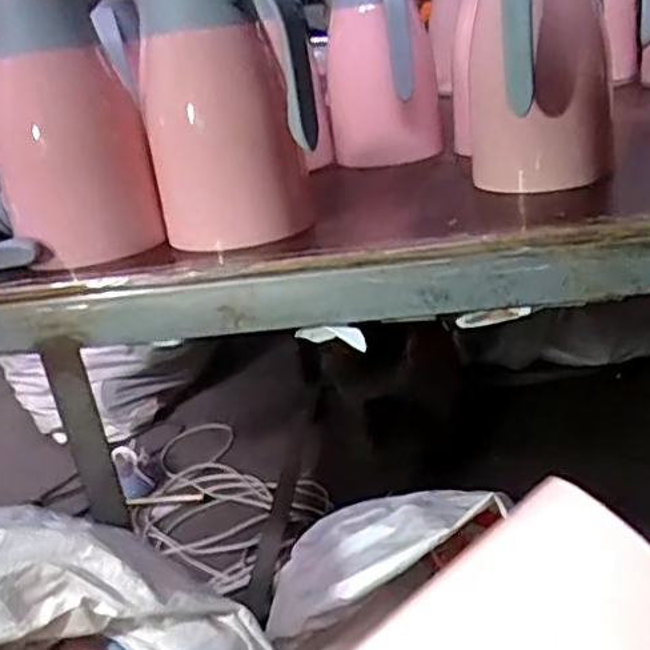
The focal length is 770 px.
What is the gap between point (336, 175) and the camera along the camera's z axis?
36.15 inches

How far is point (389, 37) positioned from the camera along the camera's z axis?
891 mm

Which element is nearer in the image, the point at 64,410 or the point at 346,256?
the point at 346,256

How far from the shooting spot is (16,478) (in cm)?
204.0

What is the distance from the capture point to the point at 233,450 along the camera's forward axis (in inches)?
70.08

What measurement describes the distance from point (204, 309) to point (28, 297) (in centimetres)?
15.3

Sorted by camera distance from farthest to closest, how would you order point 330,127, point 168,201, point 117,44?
point 330,127 → point 117,44 → point 168,201

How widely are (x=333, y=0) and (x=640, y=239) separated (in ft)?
1.798

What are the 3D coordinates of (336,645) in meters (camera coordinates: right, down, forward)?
(0.015, 0.414, 0.987)

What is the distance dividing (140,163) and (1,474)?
1.543m

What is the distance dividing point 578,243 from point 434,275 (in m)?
0.115

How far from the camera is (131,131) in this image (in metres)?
0.724

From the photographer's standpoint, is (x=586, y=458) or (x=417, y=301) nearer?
(x=417, y=301)

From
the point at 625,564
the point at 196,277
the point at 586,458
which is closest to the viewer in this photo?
the point at 625,564

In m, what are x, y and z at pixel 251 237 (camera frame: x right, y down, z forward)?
(-0.068, -0.081, 0.721)

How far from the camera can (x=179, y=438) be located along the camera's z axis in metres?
1.770

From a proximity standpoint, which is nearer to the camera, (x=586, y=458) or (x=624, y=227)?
(x=624, y=227)

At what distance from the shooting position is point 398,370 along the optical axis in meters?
1.525

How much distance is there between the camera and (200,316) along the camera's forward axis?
0.652m

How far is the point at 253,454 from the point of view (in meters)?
1.789

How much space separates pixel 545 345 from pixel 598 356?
132 millimetres

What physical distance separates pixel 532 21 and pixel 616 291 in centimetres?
24.4

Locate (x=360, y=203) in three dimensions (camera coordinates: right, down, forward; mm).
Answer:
(42, -144, 910)
